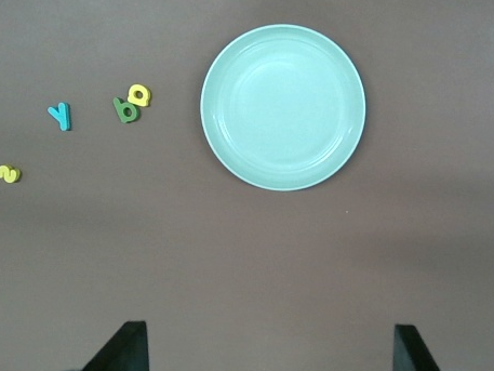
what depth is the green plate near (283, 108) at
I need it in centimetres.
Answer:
~51.8 centimetres
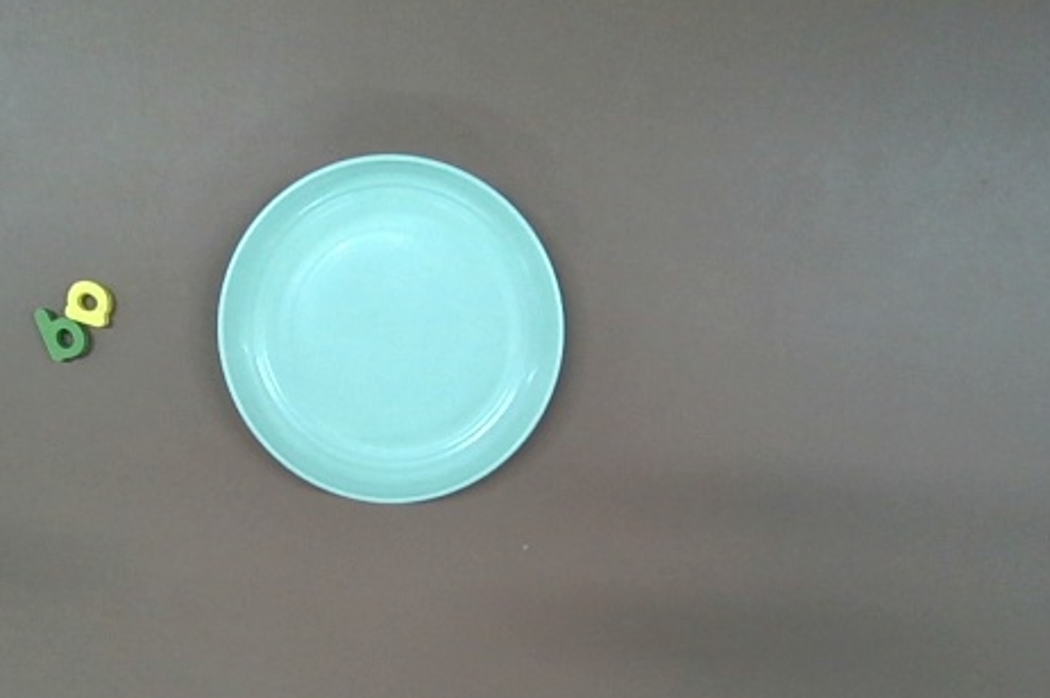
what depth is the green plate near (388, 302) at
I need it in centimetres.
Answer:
~51.4 centimetres
